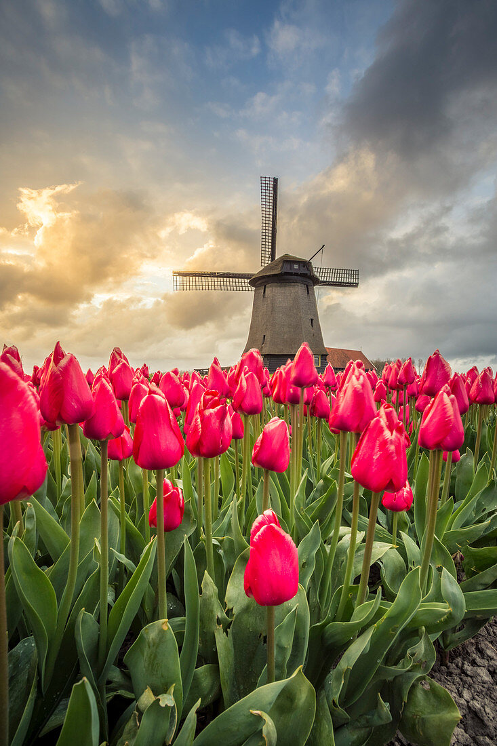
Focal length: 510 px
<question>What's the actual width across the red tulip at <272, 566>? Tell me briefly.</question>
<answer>I'd say 39mm.</answer>
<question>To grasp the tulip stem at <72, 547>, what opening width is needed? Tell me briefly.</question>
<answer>I'd put it at 8mm.</answer>
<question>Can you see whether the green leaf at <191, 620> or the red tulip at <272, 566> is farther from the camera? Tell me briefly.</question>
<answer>The green leaf is more distant.</answer>
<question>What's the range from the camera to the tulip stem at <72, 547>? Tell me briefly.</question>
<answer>Somewhere near 472mm.</answer>
